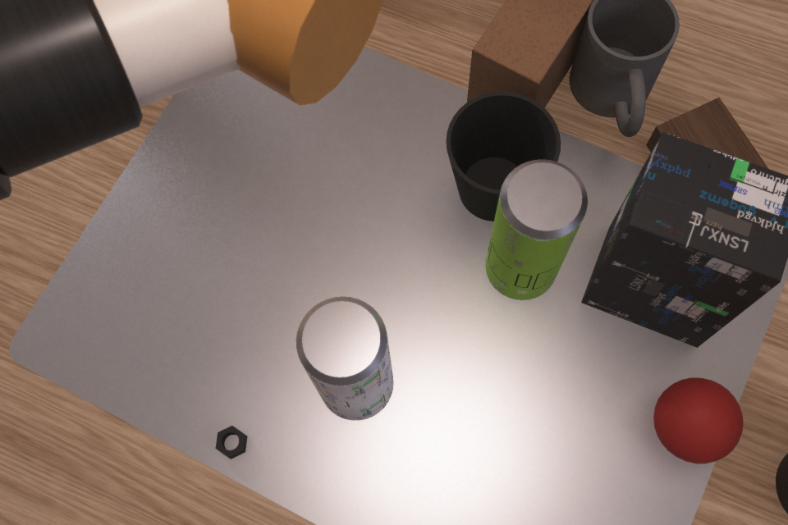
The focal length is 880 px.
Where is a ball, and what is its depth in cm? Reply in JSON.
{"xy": [698, 420], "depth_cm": 56.1}
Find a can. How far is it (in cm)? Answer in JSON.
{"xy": [346, 357], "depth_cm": 50.0}
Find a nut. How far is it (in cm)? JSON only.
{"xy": [225, 435], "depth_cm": 61.4}
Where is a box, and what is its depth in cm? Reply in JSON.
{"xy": [692, 242], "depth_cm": 49.4}
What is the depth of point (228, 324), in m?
0.648
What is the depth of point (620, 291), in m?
0.594
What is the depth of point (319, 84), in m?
0.382
